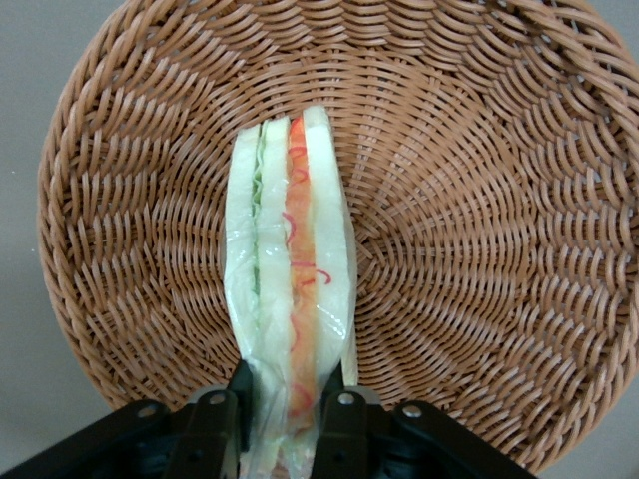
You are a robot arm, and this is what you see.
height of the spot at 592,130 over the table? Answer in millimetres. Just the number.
50
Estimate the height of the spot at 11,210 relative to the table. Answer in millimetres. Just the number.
0
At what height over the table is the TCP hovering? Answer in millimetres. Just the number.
84
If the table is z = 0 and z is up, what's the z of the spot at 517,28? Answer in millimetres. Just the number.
49
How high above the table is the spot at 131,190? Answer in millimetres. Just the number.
26
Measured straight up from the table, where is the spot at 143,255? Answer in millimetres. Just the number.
15
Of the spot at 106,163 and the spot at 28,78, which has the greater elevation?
spot at 106,163
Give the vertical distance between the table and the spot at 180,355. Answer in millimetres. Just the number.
19
